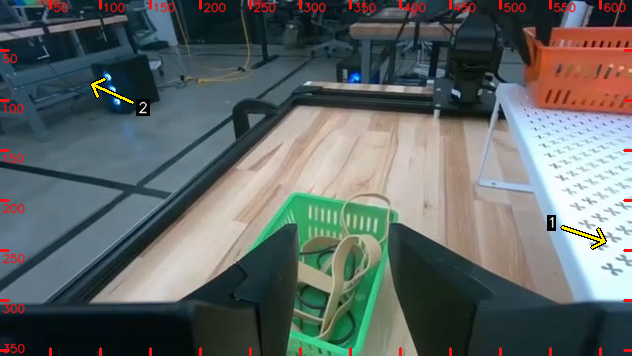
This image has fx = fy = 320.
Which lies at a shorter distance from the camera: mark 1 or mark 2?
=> Mark 1, by the look of it.
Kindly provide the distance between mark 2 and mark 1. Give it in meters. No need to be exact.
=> About 4.4 meters.
